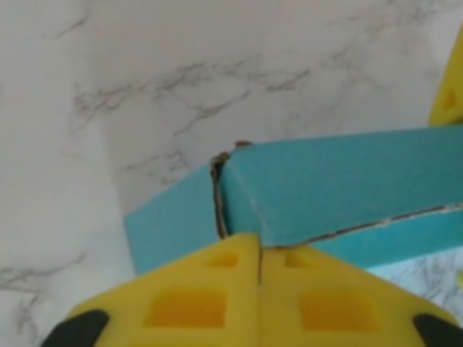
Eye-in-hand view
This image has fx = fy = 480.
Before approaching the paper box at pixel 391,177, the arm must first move 2.7cm to the right and 1.2cm up.
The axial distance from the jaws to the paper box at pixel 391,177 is 1.3cm.
